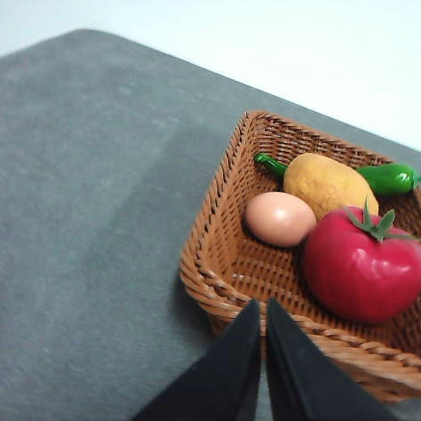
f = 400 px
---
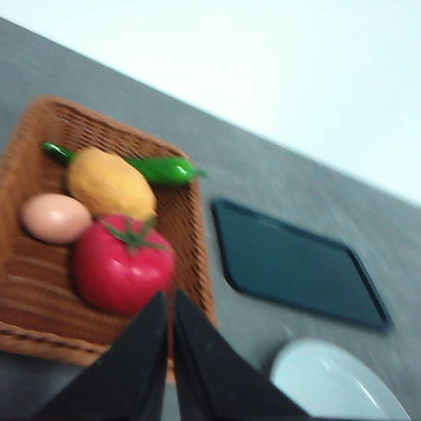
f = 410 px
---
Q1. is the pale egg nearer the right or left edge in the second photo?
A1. Left.

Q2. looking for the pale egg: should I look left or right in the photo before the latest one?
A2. Right.

